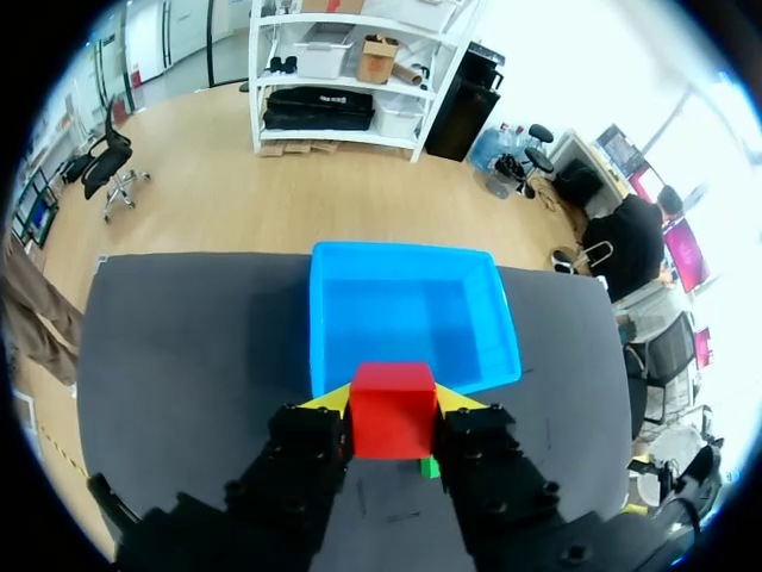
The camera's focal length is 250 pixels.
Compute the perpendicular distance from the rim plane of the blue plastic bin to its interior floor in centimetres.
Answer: 7.1
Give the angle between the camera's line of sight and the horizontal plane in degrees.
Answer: 61
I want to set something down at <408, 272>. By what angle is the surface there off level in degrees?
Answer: 84
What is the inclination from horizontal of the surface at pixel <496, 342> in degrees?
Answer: 88
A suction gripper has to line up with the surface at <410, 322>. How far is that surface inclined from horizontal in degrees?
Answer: 4
